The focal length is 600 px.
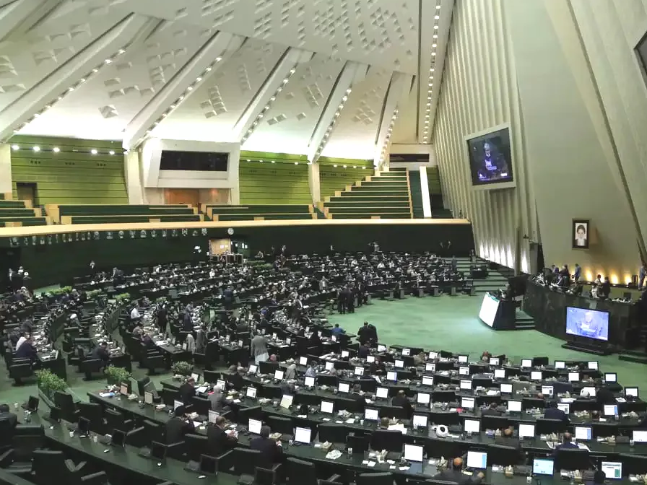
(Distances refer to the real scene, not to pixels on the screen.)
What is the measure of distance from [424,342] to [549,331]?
4.49 meters

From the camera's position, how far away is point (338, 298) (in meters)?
25.1

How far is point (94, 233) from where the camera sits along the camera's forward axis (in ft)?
96.3

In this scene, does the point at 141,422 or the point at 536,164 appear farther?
the point at 536,164

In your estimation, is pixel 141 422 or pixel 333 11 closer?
pixel 141 422

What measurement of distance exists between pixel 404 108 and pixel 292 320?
26279 mm

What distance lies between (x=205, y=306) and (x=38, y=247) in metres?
8.05

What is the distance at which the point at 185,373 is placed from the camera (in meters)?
13.4

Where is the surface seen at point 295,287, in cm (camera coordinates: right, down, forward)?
(-120, 199, 2636)

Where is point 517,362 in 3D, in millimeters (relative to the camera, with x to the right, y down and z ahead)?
(5057, 3137, 15284)

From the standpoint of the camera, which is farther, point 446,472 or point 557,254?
point 557,254

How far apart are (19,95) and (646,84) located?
25.9 metres

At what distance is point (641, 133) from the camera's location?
552 inches

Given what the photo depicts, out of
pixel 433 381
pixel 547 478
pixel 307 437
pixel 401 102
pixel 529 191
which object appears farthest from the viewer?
pixel 401 102

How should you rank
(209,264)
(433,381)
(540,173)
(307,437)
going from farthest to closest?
1. (209,264)
2. (540,173)
3. (433,381)
4. (307,437)

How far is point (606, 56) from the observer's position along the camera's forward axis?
15.0 meters

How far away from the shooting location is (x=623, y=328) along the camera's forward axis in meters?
16.9

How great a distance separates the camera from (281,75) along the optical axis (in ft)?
110

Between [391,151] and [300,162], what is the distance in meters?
8.09

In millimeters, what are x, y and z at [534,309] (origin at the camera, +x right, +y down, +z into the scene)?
(7615, 2434, 21132)

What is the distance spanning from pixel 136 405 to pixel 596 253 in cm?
1656

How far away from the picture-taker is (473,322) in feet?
72.2

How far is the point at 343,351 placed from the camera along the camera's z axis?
48.5ft
